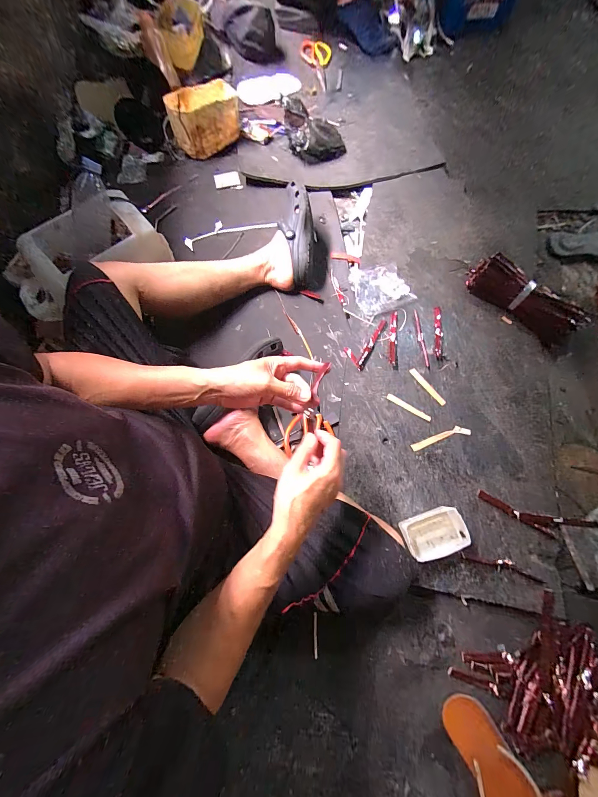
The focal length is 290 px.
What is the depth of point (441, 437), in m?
0.593
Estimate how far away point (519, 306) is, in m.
0.621
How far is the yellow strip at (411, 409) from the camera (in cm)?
61.7
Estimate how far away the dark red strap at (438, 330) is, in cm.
67.2
